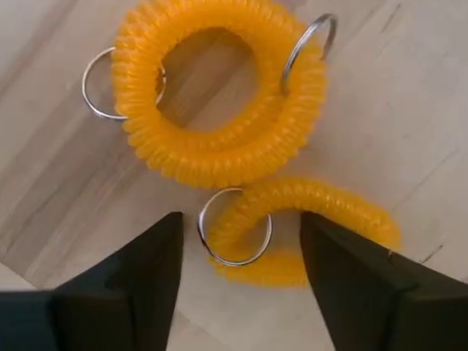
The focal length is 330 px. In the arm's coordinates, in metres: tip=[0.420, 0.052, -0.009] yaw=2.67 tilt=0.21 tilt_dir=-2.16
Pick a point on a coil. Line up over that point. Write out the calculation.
Coil: at (275, 194)
Spot straight below the gripper: (244, 229)
Error right in the picture ≈ 0.006 m
Error up in the picture ≈ 0.015 m
Picture right, in the arm's axes = (cos(yaw), sin(yaw)) = (cos(2.67), sin(2.67)) = (-0.891, 0.454)
Picture up, in the arm's axes = (-sin(yaw), cos(yaw)) = (-0.454, -0.891)
Move = error right × picture right + error up × picture up = 0.006 × (-0.891, 0.454) + 0.015 × (-0.454, -0.891) = (-0.012, -0.011) m
New position = tip + move = (0.420, 0.052) + (-0.012, -0.011) = (0.408, 0.041) m
Length of the move = √((-0.012)² + (-0.011)²) = 0.016 m
Lined up before the move (within 0.02 m)? 0.016 < 0.02, so yes
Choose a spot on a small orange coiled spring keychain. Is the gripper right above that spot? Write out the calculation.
Small orange coiled spring keychain: at (223, 158)
Spot straight below the gripper: (244, 229)
Error right in the picture ≈ -0.009 m
Error up in the picture ≈ 0.026 m
Picture right, in the arm's axes = (cos(yaw), sin(yaw)) = (cos(2.67), sin(2.67)) = (-0.891, 0.454)
Picture up, in the arm's axes = (-sin(yaw), cos(yaw)) = (-0.454, -0.891)
Move = error right × picture right + error up × picture up = -0.009 × (-0.891, 0.454) + 0.026 × (-0.454, -0.891) = (-0.004, -0.027) m
New position = tip + move = (0.420, 0.052) + (-0.004, -0.027) = (0.416, 0.025) m
Length of the move = √((-0.004)² + (-0.027)²) = 0.027 m
Lined up (within 0.02 m)? 0.027 ≥ 0.02, so no
